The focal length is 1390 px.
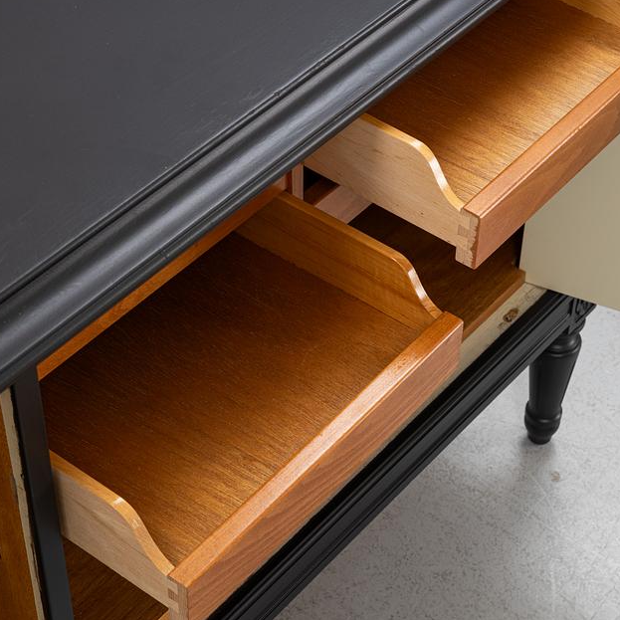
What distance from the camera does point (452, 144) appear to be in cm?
105

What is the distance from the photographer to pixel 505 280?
1.33 m

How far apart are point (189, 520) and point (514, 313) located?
56cm

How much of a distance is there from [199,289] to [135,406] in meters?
0.13

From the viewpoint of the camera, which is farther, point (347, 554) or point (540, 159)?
point (347, 554)

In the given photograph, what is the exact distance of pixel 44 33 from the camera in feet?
2.80

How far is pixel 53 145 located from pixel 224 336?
0.89 feet

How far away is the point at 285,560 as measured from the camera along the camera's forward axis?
1.16 metres

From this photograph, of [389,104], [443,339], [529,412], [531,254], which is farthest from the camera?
[529,412]

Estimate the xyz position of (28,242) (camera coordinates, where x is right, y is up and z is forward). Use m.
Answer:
(-0.15, 0.04, 0.74)

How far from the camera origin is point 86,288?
0.74m

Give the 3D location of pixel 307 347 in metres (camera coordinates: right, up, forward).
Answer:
(0.00, -0.03, 1.01)

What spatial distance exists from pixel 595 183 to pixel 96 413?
0.55 m

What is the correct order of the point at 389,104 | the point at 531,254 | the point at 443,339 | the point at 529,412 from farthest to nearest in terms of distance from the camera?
the point at 529,412 > the point at 531,254 > the point at 389,104 > the point at 443,339

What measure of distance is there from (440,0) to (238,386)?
0.30 meters

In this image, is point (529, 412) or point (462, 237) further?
point (529, 412)

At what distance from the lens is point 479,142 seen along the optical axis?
1052 mm

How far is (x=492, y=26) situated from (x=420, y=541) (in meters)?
0.64

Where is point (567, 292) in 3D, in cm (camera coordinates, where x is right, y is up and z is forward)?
(25, 2, 136)

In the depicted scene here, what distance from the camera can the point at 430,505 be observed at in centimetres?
162

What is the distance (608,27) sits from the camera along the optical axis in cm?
115

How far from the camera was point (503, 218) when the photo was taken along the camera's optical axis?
3.12ft

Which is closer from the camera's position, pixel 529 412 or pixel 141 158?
pixel 141 158
